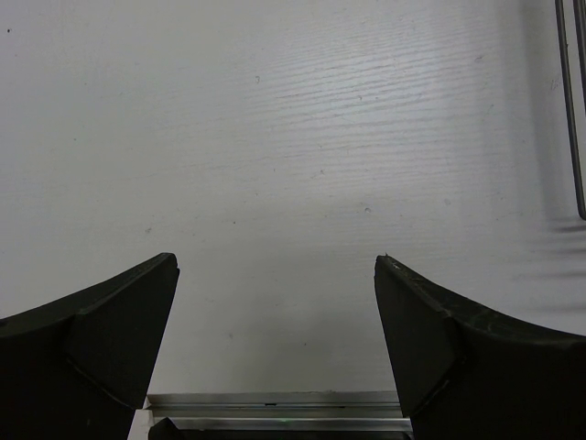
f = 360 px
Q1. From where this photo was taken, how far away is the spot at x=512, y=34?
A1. 23.0cm, roughly.

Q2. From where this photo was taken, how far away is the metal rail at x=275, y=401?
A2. 27.6cm, roughly.

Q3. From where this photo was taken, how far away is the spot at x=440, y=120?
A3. 24.1cm, roughly.

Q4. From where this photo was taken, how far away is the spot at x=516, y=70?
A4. 23.1cm, roughly.

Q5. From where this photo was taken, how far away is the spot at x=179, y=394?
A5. 29.0cm, roughly.

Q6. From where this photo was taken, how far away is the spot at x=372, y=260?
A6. 25.5cm, roughly.

